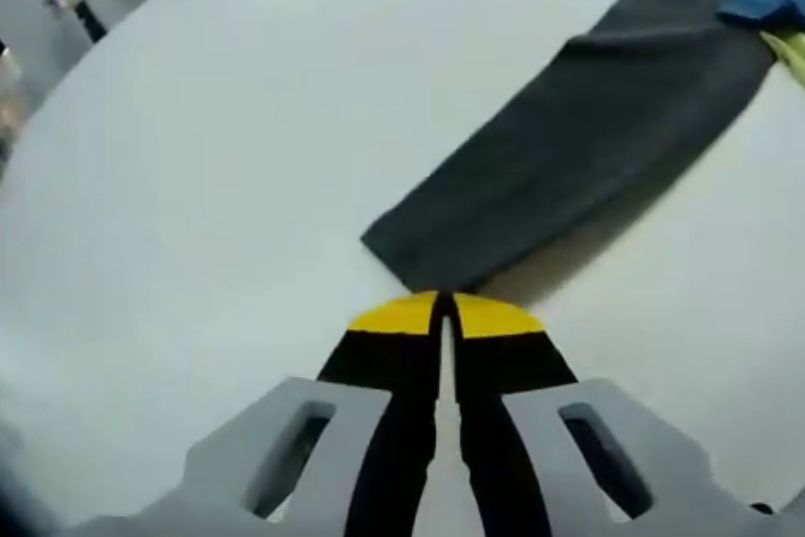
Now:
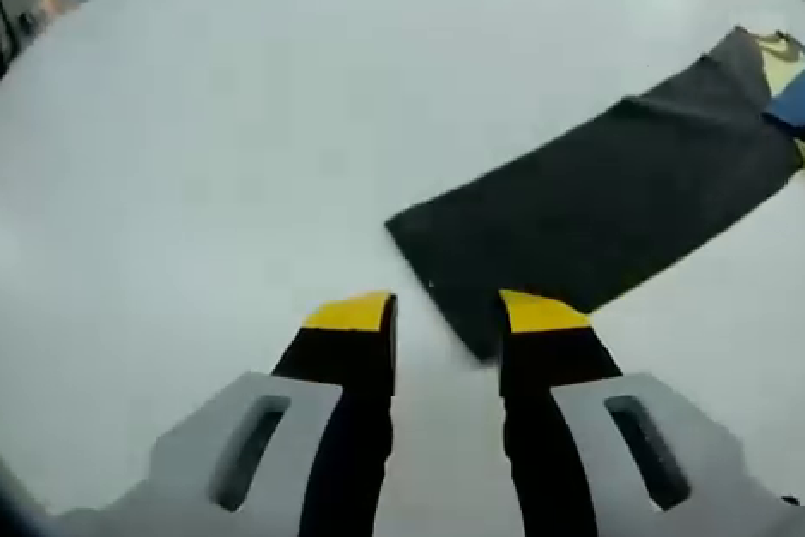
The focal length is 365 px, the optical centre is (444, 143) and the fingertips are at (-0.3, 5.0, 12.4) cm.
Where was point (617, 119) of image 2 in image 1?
[568, 63]
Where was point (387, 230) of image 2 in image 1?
[363, 244]
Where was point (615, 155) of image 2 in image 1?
[573, 105]
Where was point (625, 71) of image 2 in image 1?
[564, 11]
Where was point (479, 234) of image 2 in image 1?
[452, 222]
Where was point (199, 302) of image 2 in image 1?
[225, 360]
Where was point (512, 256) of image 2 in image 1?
[490, 232]
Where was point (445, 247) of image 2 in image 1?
[422, 244]
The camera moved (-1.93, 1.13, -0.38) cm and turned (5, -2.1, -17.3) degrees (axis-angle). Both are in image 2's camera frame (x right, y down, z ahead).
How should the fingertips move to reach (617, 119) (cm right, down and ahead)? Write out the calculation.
Match in image 1: (568, 63)
Lens distortion: too large to triangulate
Depth by eye ≈ 23.2 cm
Right of the camera ≈ 12.0 cm
Down from the camera ≈ -1.7 cm
Offset = (right, down, depth) - fingertips = (12.0, -1.7, 23.2) - (-0.3, 5.0, 12.4) = (12.3, -6.7, 10.8) cm
Between the fingers? no
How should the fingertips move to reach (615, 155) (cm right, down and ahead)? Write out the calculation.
Match in image 1: (573, 105)
Lens distortion: too large to triangulate
Depth by eye ≈ 21.0 cm
Right of the camera ≈ 10.7 cm
Down from the camera ≈ 0.7 cm
Offset = (right, down, depth) - fingertips = (10.7, 0.7, 21.0) - (-0.3, 5.0, 12.4) = (11.0, -4.3, 8.6) cm
Between the fingers? no
